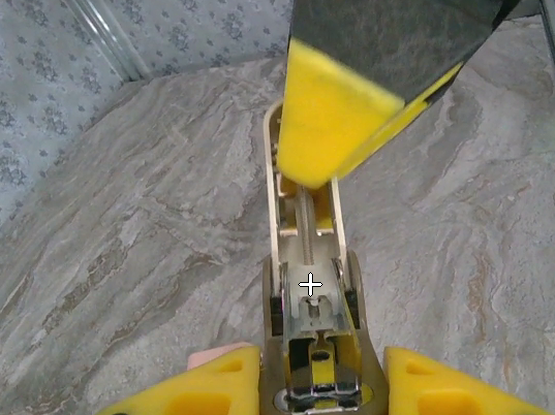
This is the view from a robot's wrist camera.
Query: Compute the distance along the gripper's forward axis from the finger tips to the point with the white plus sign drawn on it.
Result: 2 centimeters
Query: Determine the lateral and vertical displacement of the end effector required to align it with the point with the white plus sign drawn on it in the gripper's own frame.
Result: 0 centimeters left, 1 centimeter up
